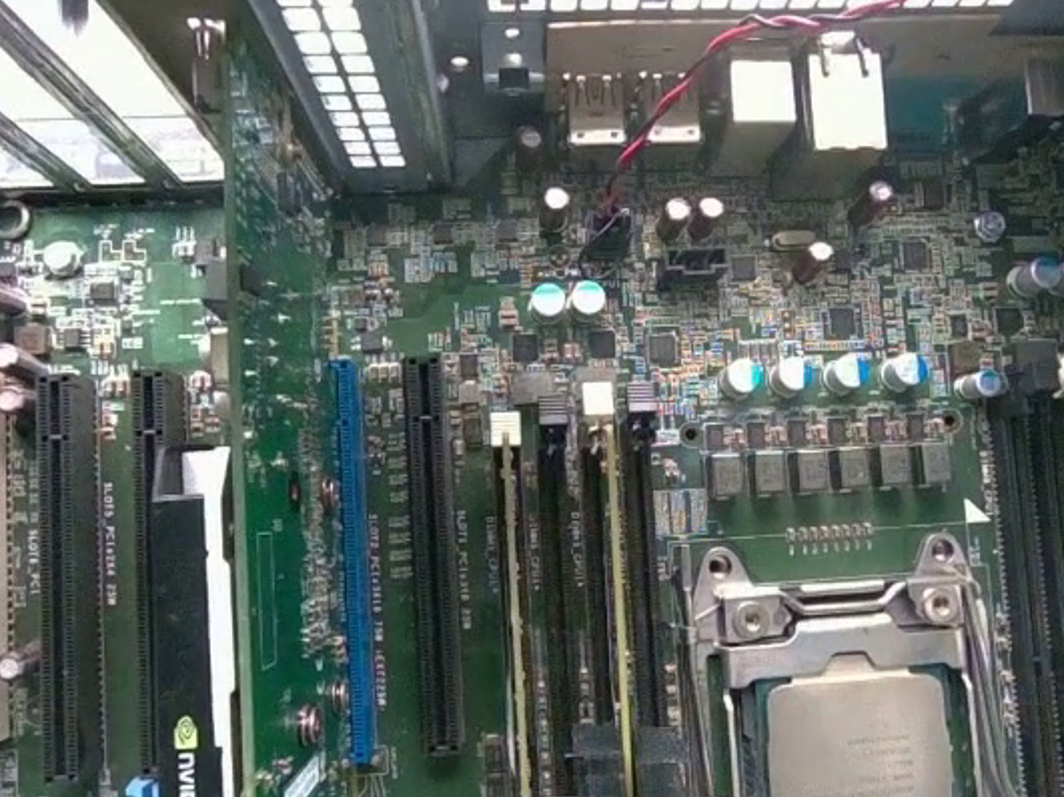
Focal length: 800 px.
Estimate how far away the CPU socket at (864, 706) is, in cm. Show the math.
Actual size: about 7.5 cm
Edges: (701, 716), (1001, 699)
Size in the image = sqrt((1001 - 701)^2 + (716 - 699)^2) = 300 px
Depth = focal length * actual size / size in the image = 800 * 7.5 / 300 = 20.0 cm
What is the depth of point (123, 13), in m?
0.120
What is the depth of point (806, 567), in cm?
19.2
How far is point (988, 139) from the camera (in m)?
0.197
